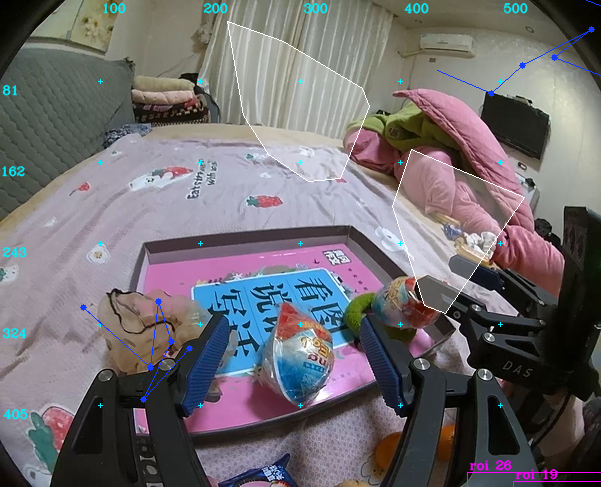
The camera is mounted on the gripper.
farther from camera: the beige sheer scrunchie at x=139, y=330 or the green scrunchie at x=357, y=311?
the green scrunchie

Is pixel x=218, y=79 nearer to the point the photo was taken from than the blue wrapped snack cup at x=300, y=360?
no

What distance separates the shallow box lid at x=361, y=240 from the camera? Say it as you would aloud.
thirty-four centimetres

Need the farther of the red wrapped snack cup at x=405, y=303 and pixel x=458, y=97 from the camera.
pixel x=458, y=97

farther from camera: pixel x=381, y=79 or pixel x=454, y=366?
pixel x=381, y=79

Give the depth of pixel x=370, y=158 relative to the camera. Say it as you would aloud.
eighty-eight centimetres

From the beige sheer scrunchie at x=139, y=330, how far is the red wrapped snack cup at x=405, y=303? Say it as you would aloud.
twenty-one centimetres

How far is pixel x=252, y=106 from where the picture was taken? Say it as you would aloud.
two hundred twenty-three centimetres

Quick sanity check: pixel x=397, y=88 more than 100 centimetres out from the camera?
yes

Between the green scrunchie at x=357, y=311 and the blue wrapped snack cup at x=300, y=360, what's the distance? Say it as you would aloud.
ten centimetres

